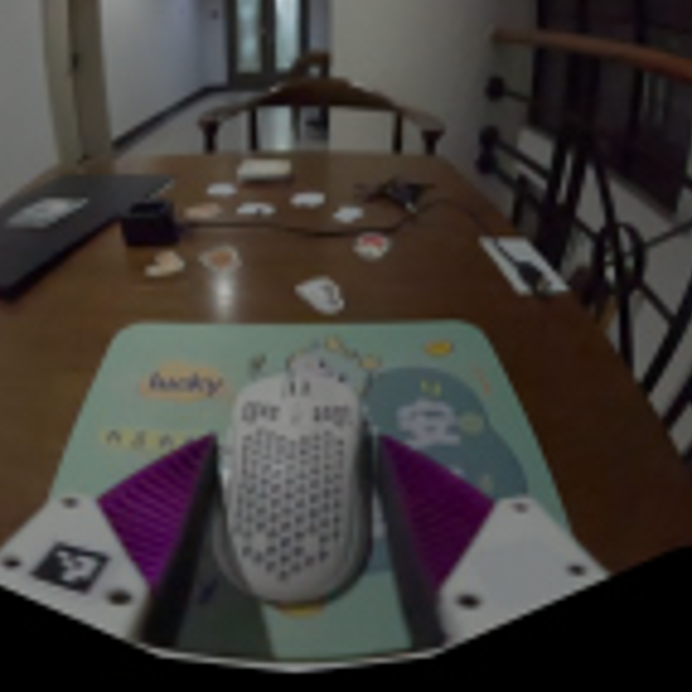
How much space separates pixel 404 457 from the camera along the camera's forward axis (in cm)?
15.8

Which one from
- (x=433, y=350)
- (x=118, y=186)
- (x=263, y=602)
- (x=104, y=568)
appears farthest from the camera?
(x=118, y=186)

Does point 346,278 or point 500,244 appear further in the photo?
point 500,244

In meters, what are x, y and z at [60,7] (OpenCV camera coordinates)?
(-2.250, -2.676, 1.943)

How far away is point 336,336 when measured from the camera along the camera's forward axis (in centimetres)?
27.6

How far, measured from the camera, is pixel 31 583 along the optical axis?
0.064 metres

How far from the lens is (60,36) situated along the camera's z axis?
2.110m

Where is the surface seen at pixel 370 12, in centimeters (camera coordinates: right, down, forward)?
(13.0, -120.6, 119.8)

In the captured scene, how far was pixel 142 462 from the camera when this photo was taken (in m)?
0.188

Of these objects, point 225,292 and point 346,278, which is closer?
point 225,292

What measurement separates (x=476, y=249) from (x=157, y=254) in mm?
300

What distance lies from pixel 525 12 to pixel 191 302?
1.742 m

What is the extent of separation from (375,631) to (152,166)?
63.5cm

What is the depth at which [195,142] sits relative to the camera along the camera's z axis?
352.1 cm

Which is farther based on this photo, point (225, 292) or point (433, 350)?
point (225, 292)

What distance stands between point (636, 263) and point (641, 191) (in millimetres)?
3793

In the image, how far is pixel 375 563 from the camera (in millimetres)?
166

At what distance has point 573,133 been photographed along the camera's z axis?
82.6 cm

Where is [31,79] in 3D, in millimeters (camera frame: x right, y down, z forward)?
(-1993, -1655, 1725)

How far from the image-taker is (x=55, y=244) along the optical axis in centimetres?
33.7

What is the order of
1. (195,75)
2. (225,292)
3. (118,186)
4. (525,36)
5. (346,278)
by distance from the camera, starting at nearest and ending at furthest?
(225,292), (346,278), (118,186), (525,36), (195,75)

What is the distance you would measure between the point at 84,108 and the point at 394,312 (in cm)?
397.8

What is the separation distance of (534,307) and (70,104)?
151.53 inches
